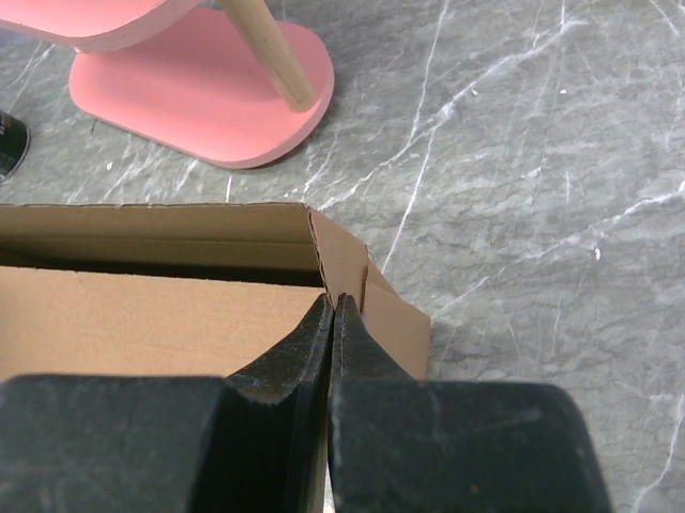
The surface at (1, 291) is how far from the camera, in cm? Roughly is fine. 23
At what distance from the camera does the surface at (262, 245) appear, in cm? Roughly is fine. 18
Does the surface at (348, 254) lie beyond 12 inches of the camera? Nope
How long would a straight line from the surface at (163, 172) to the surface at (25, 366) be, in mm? 315
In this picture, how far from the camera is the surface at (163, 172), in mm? 488
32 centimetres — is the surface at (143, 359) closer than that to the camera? Yep
